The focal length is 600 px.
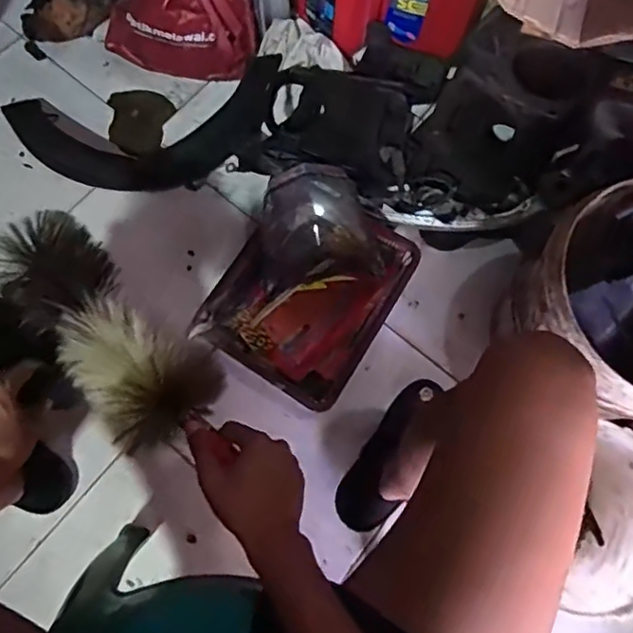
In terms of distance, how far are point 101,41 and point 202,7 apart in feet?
1.01

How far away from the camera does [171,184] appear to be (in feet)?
3.78

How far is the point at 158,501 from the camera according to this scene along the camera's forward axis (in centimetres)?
103.2

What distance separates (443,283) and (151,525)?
0.67 meters

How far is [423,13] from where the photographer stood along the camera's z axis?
3.758ft

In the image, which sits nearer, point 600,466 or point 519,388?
point 519,388

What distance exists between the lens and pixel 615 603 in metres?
0.83

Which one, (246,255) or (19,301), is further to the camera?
(246,255)

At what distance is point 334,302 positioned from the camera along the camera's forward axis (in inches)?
41.48

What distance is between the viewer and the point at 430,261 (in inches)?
46.22

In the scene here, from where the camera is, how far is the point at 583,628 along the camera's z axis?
1.03 meters

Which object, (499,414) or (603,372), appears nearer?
(499,414)

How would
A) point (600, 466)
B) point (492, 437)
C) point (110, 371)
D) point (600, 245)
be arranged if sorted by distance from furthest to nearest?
point (600, 466) > point (600, 245) > point (110, 371) > point (492, 437)

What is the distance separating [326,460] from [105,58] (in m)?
0.96

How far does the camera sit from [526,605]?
0.49 m

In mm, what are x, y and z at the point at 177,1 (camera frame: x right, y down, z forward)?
(-264, -601, 1055)

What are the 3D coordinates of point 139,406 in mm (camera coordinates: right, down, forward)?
(-181, 88, 621)

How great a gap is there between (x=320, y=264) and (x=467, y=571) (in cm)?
65.6

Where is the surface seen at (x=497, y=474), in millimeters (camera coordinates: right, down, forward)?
(148, 126, 517)

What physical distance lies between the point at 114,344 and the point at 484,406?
36.2cm

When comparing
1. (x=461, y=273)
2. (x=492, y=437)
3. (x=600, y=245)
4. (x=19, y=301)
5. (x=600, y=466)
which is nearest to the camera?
(x=492, y=437)

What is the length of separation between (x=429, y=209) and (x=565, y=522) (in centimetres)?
68.0

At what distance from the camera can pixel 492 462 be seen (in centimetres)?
52.2
